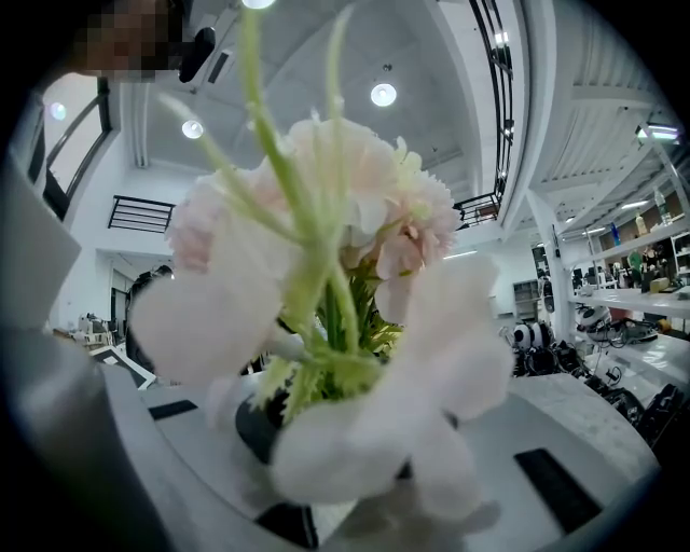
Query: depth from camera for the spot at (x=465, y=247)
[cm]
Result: 426.3 centimeters.
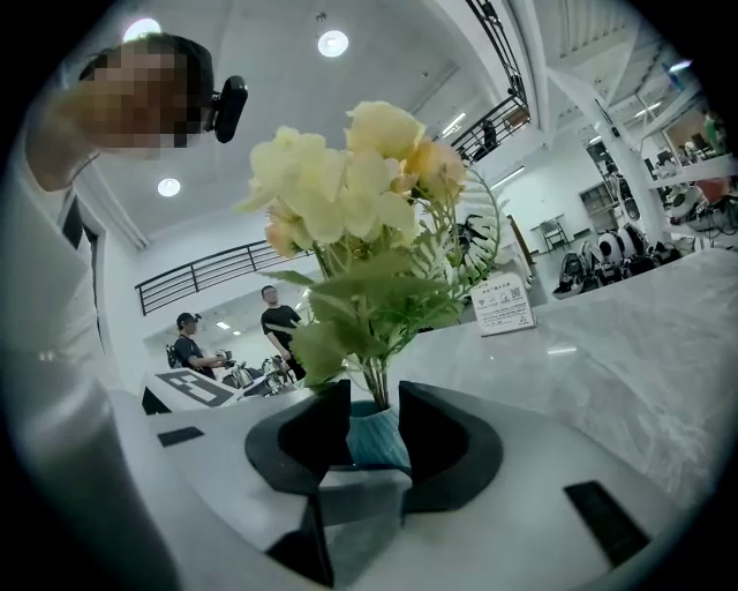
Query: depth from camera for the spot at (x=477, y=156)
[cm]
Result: 332.8 centimeters.
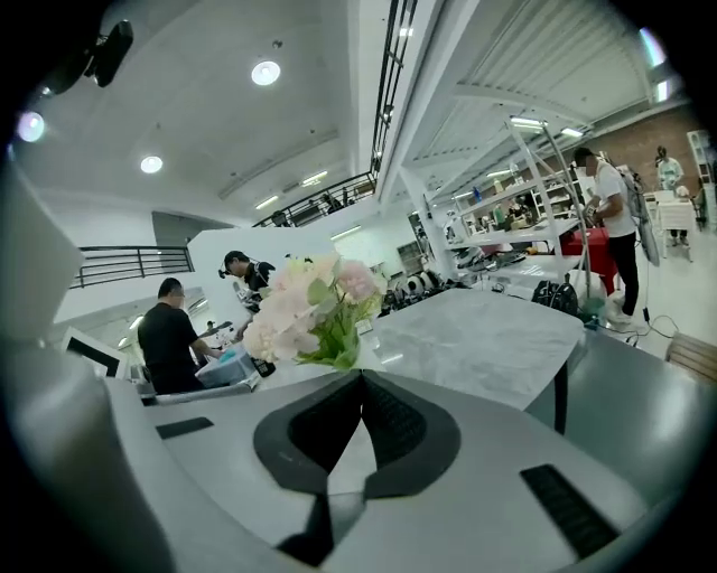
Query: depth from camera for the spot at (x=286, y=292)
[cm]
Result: 13.4 centimeters.
